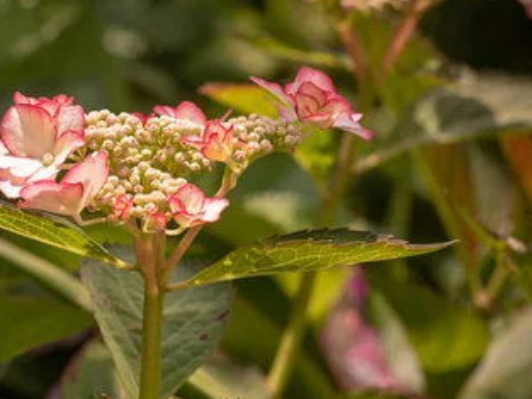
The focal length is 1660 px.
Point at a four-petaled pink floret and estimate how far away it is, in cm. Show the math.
Position in the image: (315, 102)
Endpoints: (252, 77), (371, 133)
Size in the image = √((371 − 252)² + (133 − 77)²) = 132 px
Real size ≈ 3.1 cm
Distance from the camera = focal length × real size ÷ size in the image = 1660 × 3.1 ÷ 132 = 39.0 cm
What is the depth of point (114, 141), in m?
0.398
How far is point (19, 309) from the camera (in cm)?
47.5
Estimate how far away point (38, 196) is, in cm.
37.2
